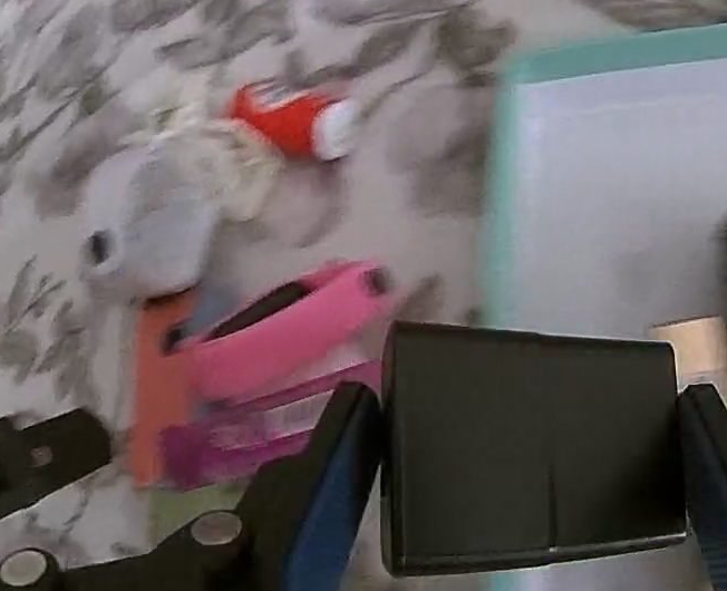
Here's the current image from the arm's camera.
Along the optical axis, what's the offset from point (175, 258) to point (40, 199) in centimetres?
10.8 cm.

Estimate the true distance between point (620, 579) and point (492, 30). Measure in centimetres.
19.7 cm.

Based on this photo, what's the distance between point (158, 575) and point (516, 46) in centimetres?
22.1 cm.

In terms of distance from the camera, does point (516, 46) exceed point (158, 575)?
Yes.

which one closer to camera, point (620, 579) or point (204, 243)?
Point (620, 579).

So how far away from us is point (492, 30) in this picture in centimetres?
24.4 cm.

